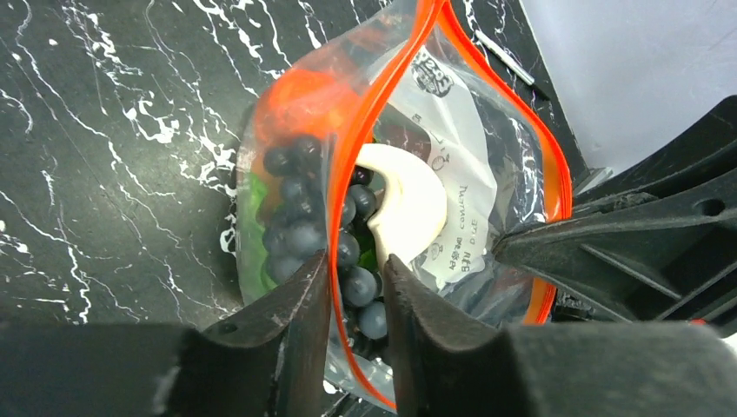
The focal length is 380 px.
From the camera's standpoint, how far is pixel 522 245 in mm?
164

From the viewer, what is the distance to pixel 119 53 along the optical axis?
313 millimetres

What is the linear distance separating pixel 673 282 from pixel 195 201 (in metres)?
0.338

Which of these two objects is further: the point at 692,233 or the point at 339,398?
the point at 339,398

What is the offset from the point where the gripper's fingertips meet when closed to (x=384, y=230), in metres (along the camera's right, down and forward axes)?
(0.014, -0.009, 0.047)

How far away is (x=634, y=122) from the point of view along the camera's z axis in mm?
555

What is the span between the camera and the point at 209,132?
344mm

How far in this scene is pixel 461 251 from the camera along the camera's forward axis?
19.0 centimetres

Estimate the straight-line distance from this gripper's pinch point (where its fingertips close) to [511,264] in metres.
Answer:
0.074

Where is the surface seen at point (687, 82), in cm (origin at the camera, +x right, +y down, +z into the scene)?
(42.4, -16.9, 48.4)

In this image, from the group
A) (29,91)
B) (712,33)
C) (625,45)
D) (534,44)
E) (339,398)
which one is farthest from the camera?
(534,44)

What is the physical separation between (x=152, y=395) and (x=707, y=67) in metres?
0.651

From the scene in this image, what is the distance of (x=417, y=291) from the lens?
0.328 feet

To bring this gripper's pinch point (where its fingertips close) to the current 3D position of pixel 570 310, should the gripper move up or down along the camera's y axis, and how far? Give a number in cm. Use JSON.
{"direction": "down", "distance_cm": 9.2}

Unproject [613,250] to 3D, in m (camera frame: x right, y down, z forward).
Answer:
(0.110, 0.017, 0.162)

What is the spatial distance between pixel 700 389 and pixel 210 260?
35.3cm

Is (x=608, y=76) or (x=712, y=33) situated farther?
(x=608, y=76)

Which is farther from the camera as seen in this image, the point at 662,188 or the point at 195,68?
the point at 195,68

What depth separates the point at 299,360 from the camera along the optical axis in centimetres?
7.7

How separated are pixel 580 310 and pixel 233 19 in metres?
0.475

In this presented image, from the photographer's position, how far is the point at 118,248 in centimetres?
30.8

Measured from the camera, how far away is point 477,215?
18.6 centimetres

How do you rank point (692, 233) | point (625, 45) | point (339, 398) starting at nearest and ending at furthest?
1. point (692, 233)
2. point (339, 398)
3. point (625, 45)

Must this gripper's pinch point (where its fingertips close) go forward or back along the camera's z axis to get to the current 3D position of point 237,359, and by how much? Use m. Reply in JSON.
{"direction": "back", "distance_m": 0.104}

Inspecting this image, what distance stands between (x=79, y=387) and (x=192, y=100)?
35.4 cm

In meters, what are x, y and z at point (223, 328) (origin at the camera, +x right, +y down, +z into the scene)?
(-0.027, 0.023, 0.073)

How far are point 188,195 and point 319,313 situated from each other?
0.888 feet
